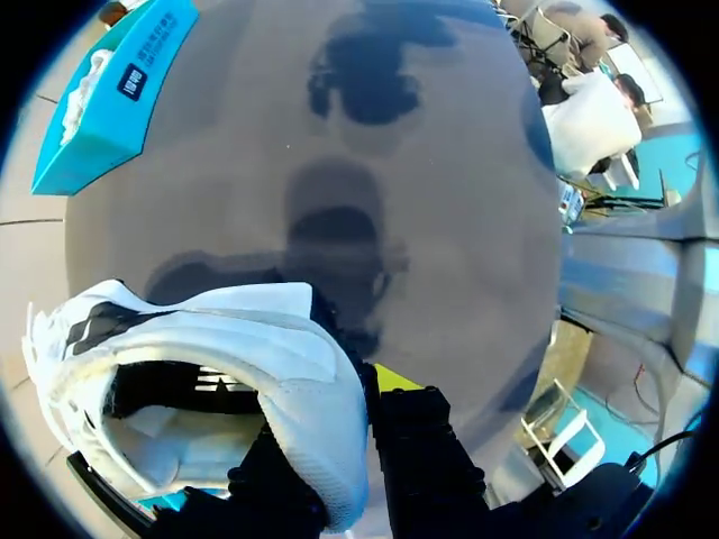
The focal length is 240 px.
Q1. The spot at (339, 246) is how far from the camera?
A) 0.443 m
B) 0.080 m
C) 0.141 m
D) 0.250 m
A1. D) 0.250 m

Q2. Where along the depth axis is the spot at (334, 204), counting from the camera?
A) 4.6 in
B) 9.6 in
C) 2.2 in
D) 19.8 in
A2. B) 9.6 in

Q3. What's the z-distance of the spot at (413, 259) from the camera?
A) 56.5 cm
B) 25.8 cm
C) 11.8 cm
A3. B) 25.8 cm

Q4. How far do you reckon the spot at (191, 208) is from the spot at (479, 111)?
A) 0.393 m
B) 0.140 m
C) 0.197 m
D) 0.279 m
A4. A) 0.393 m

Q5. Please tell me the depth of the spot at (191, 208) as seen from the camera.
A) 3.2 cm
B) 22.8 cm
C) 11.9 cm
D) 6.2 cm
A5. B) 22.8 cm

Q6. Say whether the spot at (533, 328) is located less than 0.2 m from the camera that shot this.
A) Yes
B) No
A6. B) No

